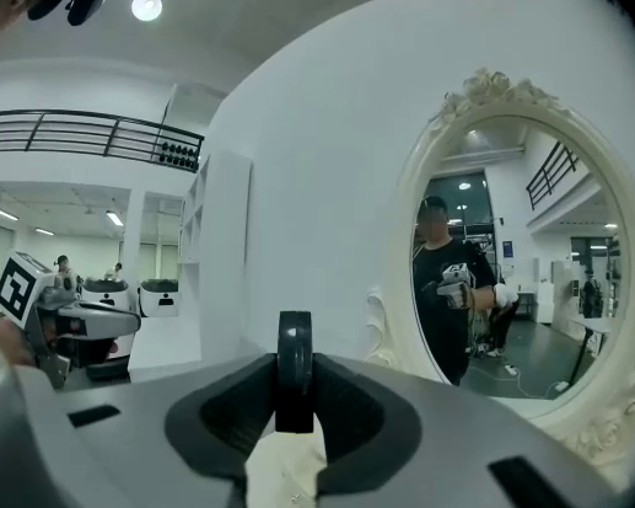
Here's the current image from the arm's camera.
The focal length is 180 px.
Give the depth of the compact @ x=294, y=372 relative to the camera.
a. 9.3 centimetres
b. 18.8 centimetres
a.
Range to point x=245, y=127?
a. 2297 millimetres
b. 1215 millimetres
b.
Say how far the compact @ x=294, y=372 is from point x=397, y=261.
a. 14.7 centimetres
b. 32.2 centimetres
b.
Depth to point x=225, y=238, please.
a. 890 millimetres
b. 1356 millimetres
a.
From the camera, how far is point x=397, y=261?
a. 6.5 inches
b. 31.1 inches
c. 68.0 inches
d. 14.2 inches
d.
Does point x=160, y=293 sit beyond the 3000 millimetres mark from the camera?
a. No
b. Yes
a.
